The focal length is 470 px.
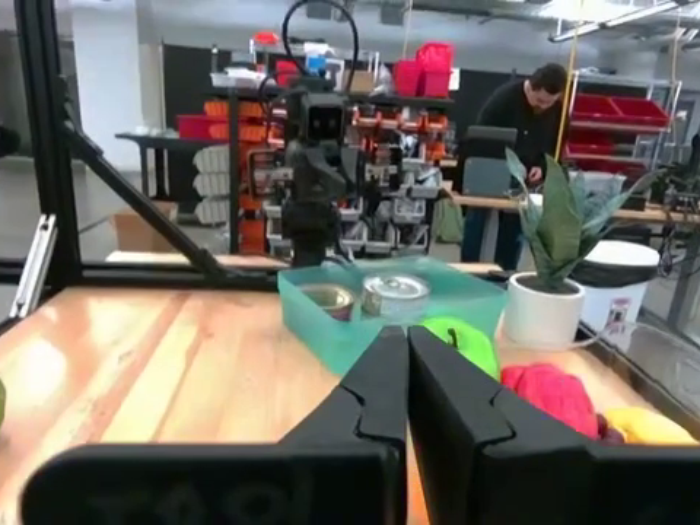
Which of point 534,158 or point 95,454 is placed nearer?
point 95,454

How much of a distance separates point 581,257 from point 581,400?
0.283 meters

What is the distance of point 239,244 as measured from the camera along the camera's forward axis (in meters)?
2.806

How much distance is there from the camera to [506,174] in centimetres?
227.8

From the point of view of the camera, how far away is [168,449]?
35 millimetres

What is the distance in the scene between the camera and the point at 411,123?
2.237m

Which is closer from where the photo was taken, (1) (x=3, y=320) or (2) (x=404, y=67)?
(1) (x=3, y=320)

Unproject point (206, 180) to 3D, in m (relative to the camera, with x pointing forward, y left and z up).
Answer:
(2.728, 0.826, 0.473)

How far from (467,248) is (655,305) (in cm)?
134.5

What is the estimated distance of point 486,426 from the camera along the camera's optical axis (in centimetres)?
6.1

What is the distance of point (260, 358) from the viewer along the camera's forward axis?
21.35 inches

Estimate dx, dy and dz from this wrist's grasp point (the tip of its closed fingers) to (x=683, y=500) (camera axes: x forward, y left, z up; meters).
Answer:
(-0.074, -0.013, 0.001)

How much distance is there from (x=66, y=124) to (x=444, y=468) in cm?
72.8

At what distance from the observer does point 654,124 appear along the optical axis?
390.4cm

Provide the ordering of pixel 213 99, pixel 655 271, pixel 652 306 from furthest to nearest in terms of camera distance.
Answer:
pixel 652 306 > pixel 213 99 > pixel 655 271

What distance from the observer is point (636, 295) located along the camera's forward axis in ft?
6.874

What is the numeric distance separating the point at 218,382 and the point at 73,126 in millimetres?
425

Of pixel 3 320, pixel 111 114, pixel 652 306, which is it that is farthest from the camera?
pixel 111 114

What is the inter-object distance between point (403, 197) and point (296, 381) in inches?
74.82

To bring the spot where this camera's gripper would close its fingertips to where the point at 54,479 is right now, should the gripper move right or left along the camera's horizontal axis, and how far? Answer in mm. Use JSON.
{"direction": "left", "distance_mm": 34}

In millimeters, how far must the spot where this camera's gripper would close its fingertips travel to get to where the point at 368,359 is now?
25

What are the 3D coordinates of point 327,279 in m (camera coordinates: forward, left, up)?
(0.666, 0.032, -0.024)

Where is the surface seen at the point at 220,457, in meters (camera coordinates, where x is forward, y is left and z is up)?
(0.035, 0.010, -0.014)

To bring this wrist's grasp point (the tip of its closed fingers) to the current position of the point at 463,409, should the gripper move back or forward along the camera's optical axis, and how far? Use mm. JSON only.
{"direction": "back", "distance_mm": 43}

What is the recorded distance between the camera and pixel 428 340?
9.5cm

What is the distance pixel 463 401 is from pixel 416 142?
2302 mm
